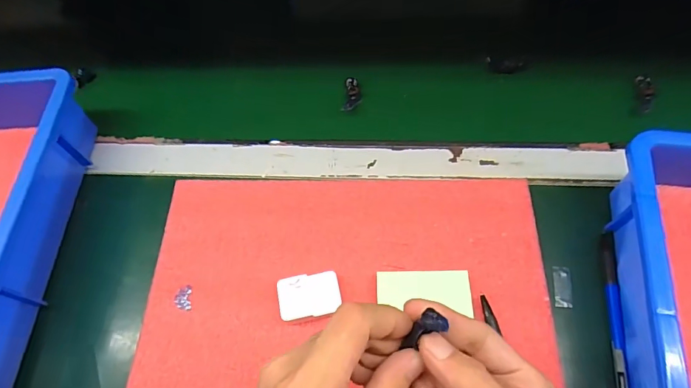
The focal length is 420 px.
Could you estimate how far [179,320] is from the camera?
366mm

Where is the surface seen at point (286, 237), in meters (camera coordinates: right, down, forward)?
(-0.056, 0.041, 0.395)

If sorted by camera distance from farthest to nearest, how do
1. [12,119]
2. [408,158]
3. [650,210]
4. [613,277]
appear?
1. [12,119]
2. [408,158]
3. [613,277]
4. [650,210]

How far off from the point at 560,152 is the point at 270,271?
30.6 cm

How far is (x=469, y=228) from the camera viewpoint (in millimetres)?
382

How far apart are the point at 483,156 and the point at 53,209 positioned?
42.1 centimetres

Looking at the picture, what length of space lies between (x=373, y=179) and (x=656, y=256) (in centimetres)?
23.5

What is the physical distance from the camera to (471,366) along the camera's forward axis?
8.28 inches

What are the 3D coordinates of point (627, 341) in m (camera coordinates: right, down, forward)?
(0.222, 0.116, 0.330)

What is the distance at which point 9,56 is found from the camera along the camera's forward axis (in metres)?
1.24

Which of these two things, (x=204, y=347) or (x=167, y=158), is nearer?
(x=204, y=347)

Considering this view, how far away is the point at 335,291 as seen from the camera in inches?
14.05

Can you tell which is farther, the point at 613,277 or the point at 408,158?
the point at 408,158

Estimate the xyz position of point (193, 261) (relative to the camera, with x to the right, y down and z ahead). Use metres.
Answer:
(-0.141, 0.063, 0.390)

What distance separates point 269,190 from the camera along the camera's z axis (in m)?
0.42

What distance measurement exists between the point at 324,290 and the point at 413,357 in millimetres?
141

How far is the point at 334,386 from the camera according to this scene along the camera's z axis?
18.4 cm

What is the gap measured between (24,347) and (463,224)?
0.40 m

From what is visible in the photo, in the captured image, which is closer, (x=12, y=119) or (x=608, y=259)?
(x=608, y=259)

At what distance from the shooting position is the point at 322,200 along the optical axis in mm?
406

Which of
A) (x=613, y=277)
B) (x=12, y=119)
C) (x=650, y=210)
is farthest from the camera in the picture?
(x=12, y=119)

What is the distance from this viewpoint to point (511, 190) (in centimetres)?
39.6

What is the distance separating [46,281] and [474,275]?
393 millimetres
